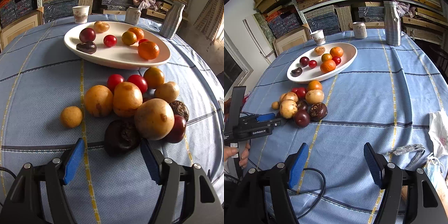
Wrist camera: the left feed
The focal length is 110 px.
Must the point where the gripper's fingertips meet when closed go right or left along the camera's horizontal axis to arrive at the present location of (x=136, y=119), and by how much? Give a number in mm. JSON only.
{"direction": "right", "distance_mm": 25}

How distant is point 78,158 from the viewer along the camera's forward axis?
96 mm

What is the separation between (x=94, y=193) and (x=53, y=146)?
0.254 ft

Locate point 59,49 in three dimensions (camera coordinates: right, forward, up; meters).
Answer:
(-0.129, 0.205, 0.154)

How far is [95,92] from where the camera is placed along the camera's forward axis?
0.122 metres

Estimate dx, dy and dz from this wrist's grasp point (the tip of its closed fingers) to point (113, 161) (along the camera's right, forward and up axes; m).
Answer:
(0.001, -0.011, -0.022)

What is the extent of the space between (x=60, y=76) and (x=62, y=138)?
4.29 inches

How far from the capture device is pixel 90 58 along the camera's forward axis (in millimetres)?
145

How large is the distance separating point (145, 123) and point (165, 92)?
0.072m

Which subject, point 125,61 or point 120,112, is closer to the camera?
point 120,112

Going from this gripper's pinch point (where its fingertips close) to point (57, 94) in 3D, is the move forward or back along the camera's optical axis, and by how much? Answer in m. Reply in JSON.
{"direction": "forward", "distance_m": 0.019}

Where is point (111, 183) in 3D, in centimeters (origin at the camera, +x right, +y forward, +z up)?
(0.0, 10.5, -8.5)

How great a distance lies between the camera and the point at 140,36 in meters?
0.220

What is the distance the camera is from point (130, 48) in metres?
0.220

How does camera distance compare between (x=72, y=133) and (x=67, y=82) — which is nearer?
(x=72, y=133)

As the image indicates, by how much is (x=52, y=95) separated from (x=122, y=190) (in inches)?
6.58

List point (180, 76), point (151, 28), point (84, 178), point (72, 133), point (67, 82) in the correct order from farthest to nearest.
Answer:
1. point (151, 28)
2. point (180, 76)
3. point (67, 82)
4. point (72, 133)
5. point (84, 178)

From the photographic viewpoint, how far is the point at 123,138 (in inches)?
4.46

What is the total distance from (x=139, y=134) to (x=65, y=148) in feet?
0.301

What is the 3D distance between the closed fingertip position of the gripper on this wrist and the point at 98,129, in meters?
0.024

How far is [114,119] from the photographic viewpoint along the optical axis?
0.468 ft

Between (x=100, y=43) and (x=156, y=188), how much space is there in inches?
11.74

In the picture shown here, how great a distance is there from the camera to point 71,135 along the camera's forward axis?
126mm

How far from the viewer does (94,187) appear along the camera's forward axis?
101 mm

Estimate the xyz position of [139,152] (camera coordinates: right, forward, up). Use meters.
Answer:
(0.036, 0.127, -0.052)

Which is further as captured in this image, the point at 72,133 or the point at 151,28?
the point at 151,28

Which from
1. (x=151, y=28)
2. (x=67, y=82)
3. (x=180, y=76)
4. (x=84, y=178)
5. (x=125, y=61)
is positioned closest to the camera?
(x=84, y=178)
